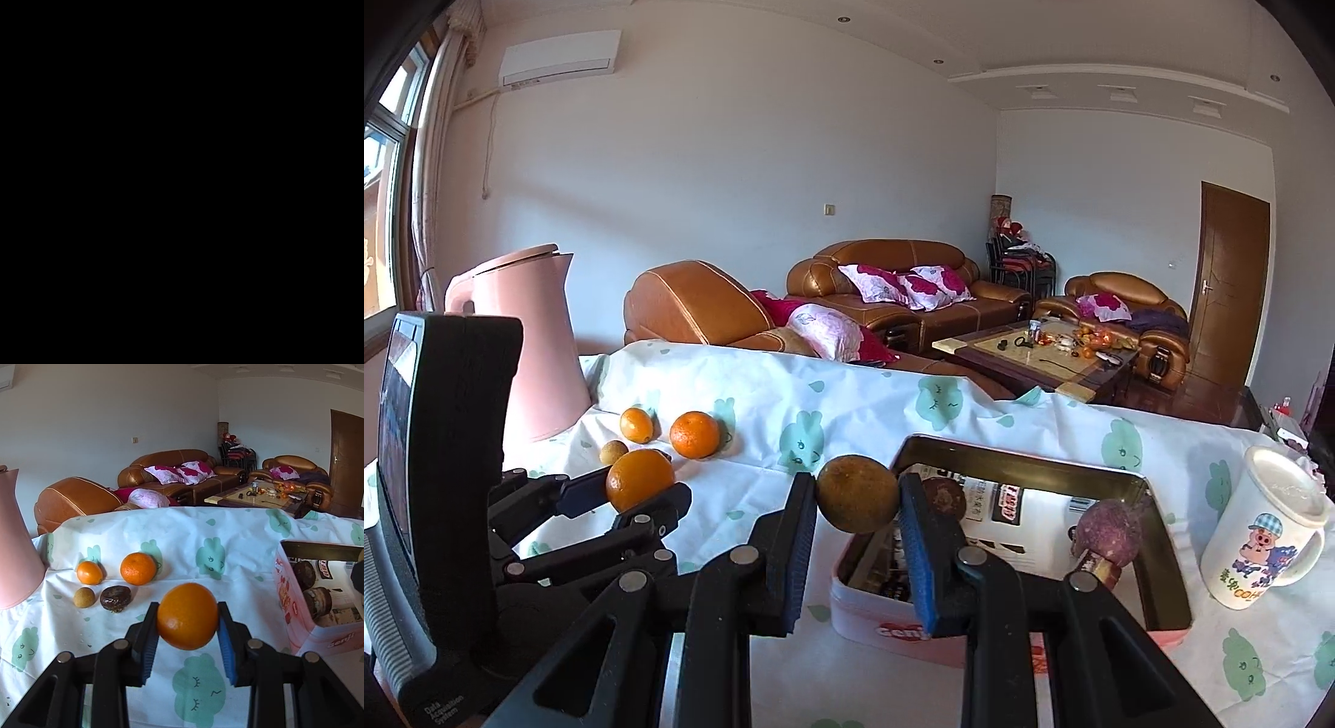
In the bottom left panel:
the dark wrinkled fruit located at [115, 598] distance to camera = 204 mm.
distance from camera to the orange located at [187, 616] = 97 mm.
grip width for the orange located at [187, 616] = 34 mm.
